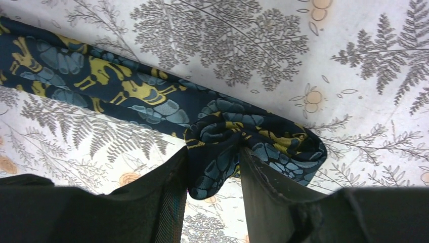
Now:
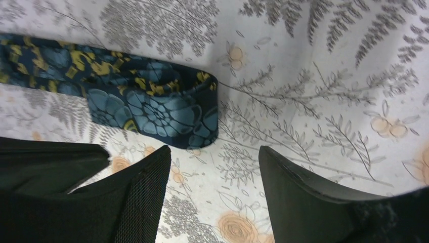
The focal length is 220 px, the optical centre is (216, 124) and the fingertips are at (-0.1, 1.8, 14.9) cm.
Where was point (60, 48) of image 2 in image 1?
[69, 50]
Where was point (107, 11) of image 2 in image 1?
[144, 9]
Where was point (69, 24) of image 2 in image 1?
[73, 10]
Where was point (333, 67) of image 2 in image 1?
[408, 127]
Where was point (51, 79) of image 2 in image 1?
[40, 82]
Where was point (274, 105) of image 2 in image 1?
[339, 149]
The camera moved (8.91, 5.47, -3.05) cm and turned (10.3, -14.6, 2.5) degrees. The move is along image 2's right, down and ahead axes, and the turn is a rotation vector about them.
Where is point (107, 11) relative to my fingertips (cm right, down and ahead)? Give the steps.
In image 1: (144, 9)
Lens distortion: small
With the camera's turn undone = (144, 9) rotated by (-10.3, 14.6, -2.5) degrees = (202, 61)
Disparity in x = 202 − 107 = 95 px
Pixels from centre = 202 − 216 = -14 px
Depth = (focal length × move right − pixels from centre × move ahead) / disparity = (220 × 8.91 − (-14) × (-3.05)) / 95 = (1960.2 − 42.7) / 95 = 1917.5 / 95 = 20.2 cm
Right of the camera ≈ -10.2 cm
Down from the camera ≈ -10.5 cm
Offset = (right, down, depth) − fingertips = (-10.2, -10.5, 20.2) − (-0.1, 1.8, 14.9) = (-10.1, -12.3, 5.3) cm
Between the fingers? no
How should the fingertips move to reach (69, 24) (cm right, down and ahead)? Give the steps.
In image 1: (73, 10)
Lens distortion: small
With the camera's turn undone = (73, 10) rotated by (-10.3, 14.6, -2.5) degrees = (146, 70)
Disparity in x = 146 − 69 = 77 px
Pixels from centre = 146 − 216 = -70 px
Depth = (focal length × move right − pixels from centre × move ahead) / disparity = (220 × 8.91 − (-70) × (-3.05)) / 77 = (1960.2 − 213.5) / 77 = 1746.7 / 77 = 22.7 cm
Right of the camera ≈ -15.4 cm
Down from the camera ≈ -10.4 cm
Offset = (right, down, depth) − fingertips = (-15.4, -10.4, 22.7) − (-0.1, 1.8, 14.9) = (-15.3, -12.2, 7.8) cm
Between the fingers? no
